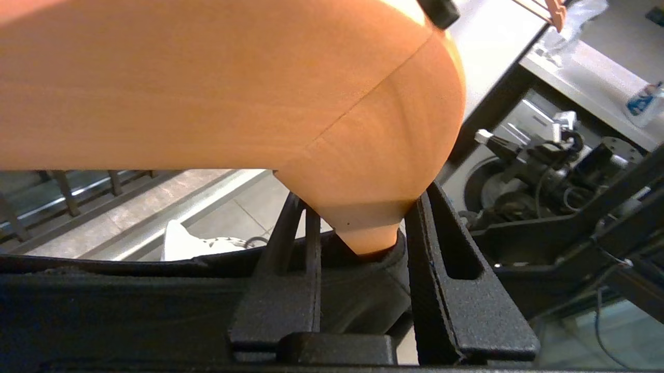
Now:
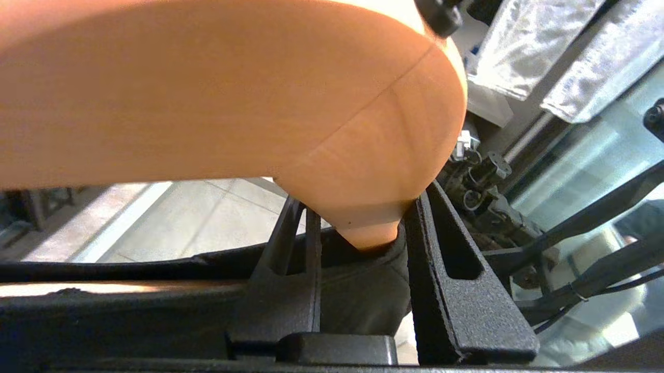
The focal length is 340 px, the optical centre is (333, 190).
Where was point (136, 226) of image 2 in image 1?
[254, 181]
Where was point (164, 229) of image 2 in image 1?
[275, 191]
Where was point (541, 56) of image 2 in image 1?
out of view
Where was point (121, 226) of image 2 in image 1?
[241, 177]
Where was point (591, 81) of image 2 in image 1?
out of view
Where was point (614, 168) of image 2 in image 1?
out of view
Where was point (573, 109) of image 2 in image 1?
out of view
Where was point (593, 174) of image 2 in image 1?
out of view
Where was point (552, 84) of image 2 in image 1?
out of view
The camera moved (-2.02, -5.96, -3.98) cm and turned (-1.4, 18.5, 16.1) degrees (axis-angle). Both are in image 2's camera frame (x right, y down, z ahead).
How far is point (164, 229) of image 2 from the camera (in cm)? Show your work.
In image 1: (275, 191)
Lens distortion: small
Without the rotation = (275, 191) rotated by (1.4, -18.5, -16.1) degrees = (154, 217)
Disparity in y = 217 - 229 = -12 px
Pixels from centre = 217 - 190 = 27 px
Depth = (focal length * move down - pixels from centre * move ahead) / disparity = (340 * (-5.96) - 27 * (-3.98)) / (-12) = (-2026.4 - (-107.46)) / (-12) = -1918.94 / (-12) = 159.9 cm
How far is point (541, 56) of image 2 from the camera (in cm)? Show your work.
In image 1: out of view, so can't triangulate
Depth ≈ 76.2 cm
